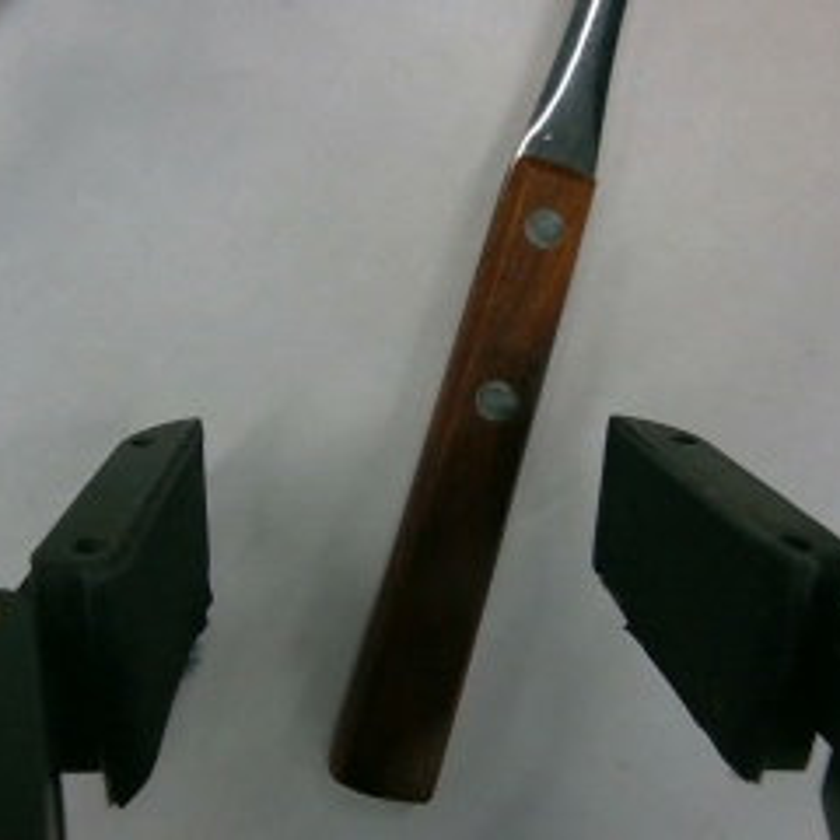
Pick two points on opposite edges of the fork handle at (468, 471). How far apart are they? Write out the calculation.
True span ≈ 10.1 cm
Endpoints: (374, 796), (558, 164)
Span in the image = √((558 - 374)² + (796 - 164)²) = 658 px
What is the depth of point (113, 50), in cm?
12.0
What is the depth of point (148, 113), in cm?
12.0
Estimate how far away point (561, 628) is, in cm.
12.2
